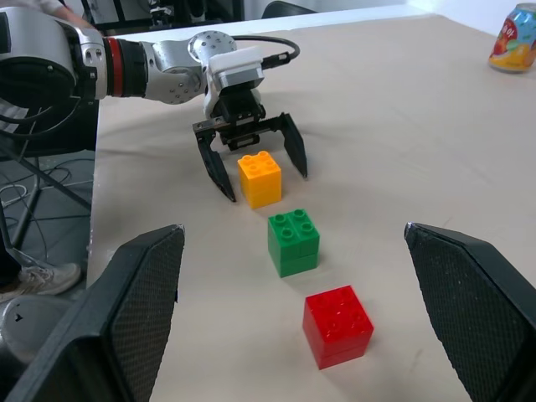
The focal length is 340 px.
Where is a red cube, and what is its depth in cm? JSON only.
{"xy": [337, 326], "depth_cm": 18.8}
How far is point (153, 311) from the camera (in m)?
0.074
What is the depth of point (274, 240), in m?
0.247
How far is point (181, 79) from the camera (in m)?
0.349
